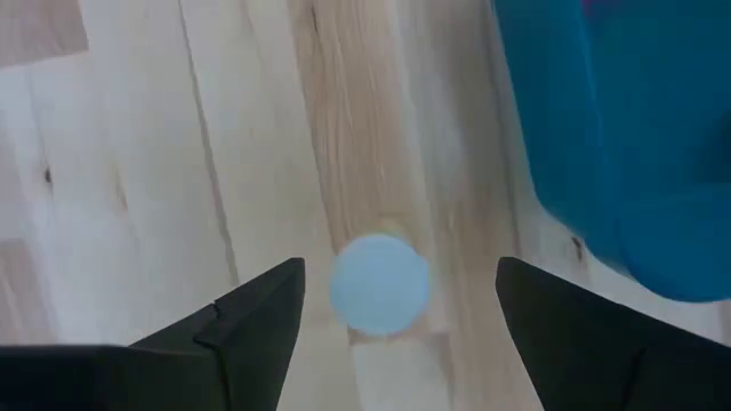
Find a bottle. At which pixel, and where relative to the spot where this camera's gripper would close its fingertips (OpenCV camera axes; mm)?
(379, 284), offset (-7, 1, -13)

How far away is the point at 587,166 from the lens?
9.9 cm

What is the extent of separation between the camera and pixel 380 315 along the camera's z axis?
9.7 cm

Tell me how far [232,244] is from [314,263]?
0.037 meters

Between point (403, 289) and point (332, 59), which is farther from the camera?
point (332, 59)

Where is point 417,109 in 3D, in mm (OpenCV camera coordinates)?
(20, -40, 152)

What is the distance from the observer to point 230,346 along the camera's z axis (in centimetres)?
6.2

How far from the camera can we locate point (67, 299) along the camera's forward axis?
0.554 ft

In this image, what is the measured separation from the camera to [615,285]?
0.154 metres

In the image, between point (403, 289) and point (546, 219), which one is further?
point (546, 219)

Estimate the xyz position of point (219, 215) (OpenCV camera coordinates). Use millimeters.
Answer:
(-64, 3, 161)

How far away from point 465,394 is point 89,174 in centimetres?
19.2

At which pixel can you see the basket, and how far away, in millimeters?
(623, 137), 147 millimeters

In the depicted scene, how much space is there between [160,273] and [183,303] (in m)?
0.017

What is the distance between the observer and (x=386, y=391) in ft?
0.538

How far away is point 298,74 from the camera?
15.3cm

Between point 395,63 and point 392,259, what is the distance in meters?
0.090

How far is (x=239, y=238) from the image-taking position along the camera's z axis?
0.162m

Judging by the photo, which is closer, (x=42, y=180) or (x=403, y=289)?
(x=403, y=289)
